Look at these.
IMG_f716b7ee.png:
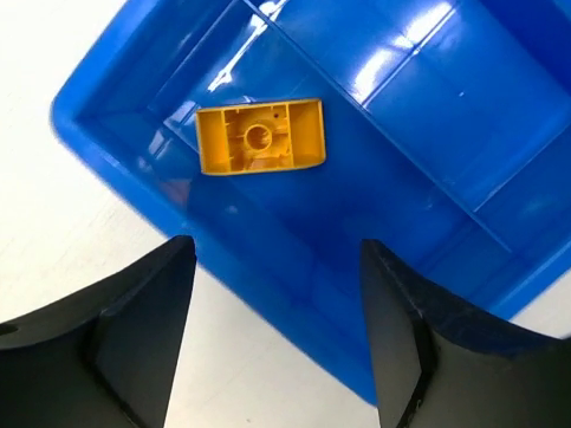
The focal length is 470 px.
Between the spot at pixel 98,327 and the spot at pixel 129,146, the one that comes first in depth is the spot at pixel 98,327.
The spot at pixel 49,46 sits 10 inches from the camera.
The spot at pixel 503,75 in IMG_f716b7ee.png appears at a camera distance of 9 inches.
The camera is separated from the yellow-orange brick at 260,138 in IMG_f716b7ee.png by 9 inches.
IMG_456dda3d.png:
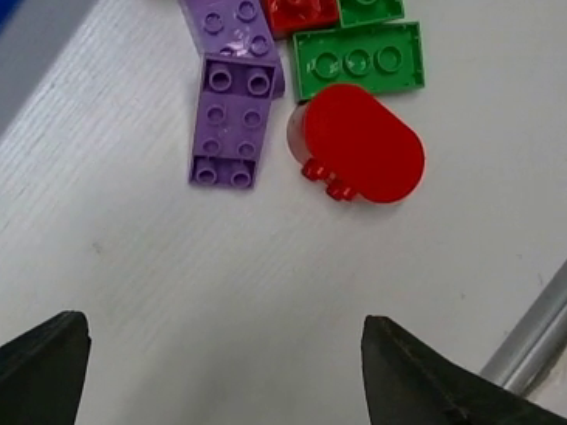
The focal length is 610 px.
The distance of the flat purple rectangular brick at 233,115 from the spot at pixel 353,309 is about 5 inches.
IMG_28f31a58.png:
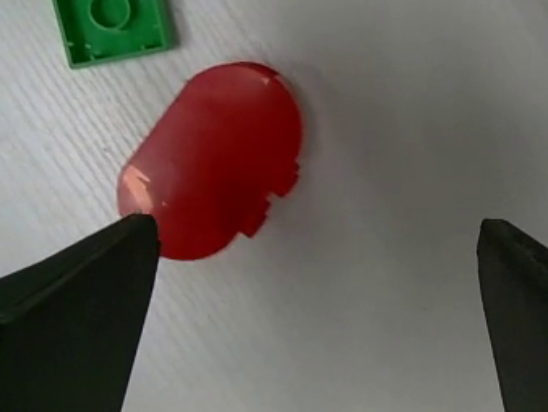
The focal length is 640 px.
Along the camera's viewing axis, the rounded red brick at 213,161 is 7 inches out.
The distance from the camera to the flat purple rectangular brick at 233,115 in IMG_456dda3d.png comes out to 11 inches.
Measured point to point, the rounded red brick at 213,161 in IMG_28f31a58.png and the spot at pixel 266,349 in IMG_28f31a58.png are 3 inches apart.
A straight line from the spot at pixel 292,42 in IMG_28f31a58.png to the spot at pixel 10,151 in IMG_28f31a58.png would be 4 inches long.
